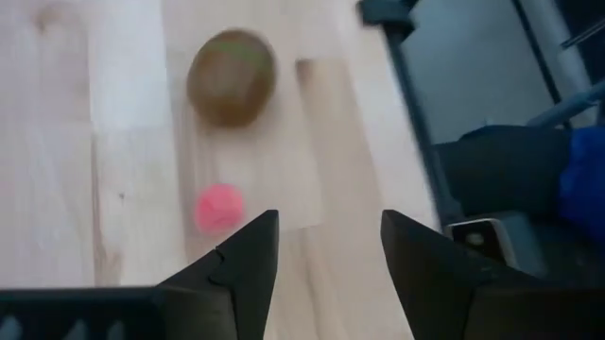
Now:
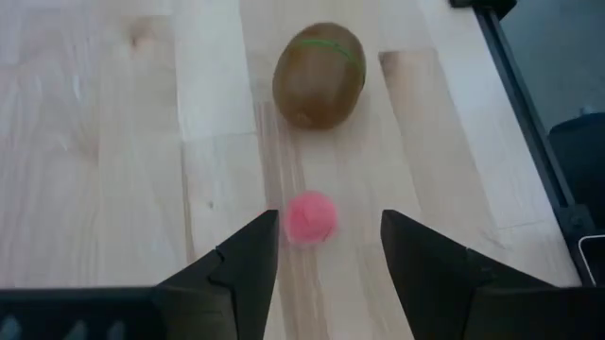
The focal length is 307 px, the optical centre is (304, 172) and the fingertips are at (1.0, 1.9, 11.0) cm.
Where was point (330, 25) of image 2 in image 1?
[243, 33]
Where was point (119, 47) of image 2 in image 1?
[25, 31]
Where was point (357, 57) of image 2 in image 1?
[266, 63]
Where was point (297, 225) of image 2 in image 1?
[207, 214]
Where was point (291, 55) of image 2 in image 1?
[205, 58]
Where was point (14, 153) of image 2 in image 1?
out of view
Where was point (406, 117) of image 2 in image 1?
[315, 119]
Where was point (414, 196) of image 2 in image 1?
[317, 191]
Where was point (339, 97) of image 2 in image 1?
[247, 99]
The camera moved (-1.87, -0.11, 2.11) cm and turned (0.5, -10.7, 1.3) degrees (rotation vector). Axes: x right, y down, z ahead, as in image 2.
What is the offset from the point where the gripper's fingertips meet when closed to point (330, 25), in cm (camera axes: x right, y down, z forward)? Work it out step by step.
Same point in image 1: (243, 33)
Lens distortion: small
Corrected for the turn = (243, 33) rotated by (-0.5, 10.7, -1.3) degrees = (298, 40)
Parallax in x = 298 - 330 = -32 px
Pixels from centre = 298 - 304 = -6 px
Depth = (focal length · move right - pixels from centre · move ahead) / parallax = (307 · (-1.87) - (-6) · 2.11) / (-32) = (-574.09 - (-12.66)) / (-32) = -561.43 / (-32) = 17.5 cm
Right of the camera = (x - centre x) · depth / focal length = (330 - 304) · 17.5 / 307 = 1.5 cm
Down from the camera = (y - centre y) · depth / focal length = (25 - 172) · 17.5 / 307 = -8.4 cm
Offset = (right, down, depth) - fingertips = (1.5, -8.4, 17.5) - (1.0, 1.9, 11.0) = (0.5, -10.3, 6.5) cm
Between the fingers? no
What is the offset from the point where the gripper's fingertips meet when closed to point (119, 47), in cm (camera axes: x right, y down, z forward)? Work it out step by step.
Same point in image 1: (25, 31)
Lens distortion: small
Corrected for the turn = (25, 31) rotated by (-0.5, 10.7, -1.3) degrees = (114, 57)
Parallax in y = 57 - 47 = 10 px
Pixels from centre = 57 - 172 = -115 px
Depth = (focal length · move down - pixels from centre · move ahead) / parallax = (307 · (-0.11) - (-115) · 2.11) / 10 = (-33.77 - (-242.65)) / 10 = 208.88 / 10 = 20.9 cm
Right of the camera ≈ -12.8 cm
Down from the camera ≈ -8.6 cm
Offset = (right, down, depth) - fingertips = (-12.8, -8.6, 20.9) - (1.0, 1.9, 11.0) = (-13.8, -10.5, 9.9) cm
Between the fingers? no
